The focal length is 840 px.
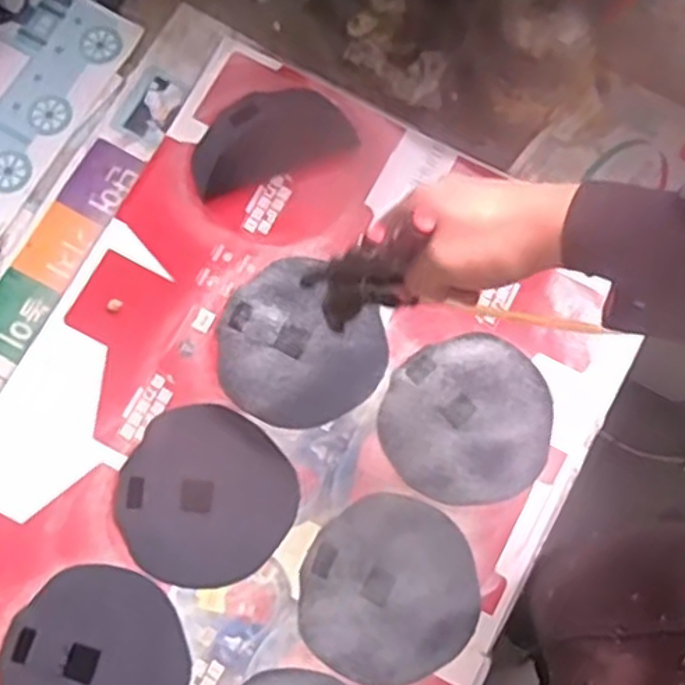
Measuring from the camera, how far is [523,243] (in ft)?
1.55

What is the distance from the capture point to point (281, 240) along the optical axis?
0.78 meters

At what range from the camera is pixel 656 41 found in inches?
30.81

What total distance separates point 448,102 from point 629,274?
0.39m

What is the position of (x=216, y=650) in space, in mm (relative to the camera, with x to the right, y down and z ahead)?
(-101, 251, 669)

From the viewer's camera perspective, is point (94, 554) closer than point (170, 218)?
Yes

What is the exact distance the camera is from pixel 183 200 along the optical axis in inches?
30.75

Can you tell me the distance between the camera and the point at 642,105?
0.81 meters

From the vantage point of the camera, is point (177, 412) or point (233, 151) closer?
point (177, 412)

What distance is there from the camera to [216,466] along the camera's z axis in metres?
0.71

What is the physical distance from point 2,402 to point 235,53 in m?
0.39

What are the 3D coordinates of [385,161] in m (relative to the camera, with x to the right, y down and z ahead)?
(0.042, -0.168, 0.796)

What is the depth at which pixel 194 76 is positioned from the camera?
822mm

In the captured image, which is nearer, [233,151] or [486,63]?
[486,63]

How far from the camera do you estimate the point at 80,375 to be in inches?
28.79

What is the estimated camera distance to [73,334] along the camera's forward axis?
74.4 centimetres

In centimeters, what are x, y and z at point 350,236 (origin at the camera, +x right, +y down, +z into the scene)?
(0.9, -9.7, 78.4)

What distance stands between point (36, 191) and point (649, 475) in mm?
1129

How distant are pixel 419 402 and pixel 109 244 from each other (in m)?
0.31

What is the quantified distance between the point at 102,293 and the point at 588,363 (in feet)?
1.43

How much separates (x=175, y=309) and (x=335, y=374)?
0.501 feet
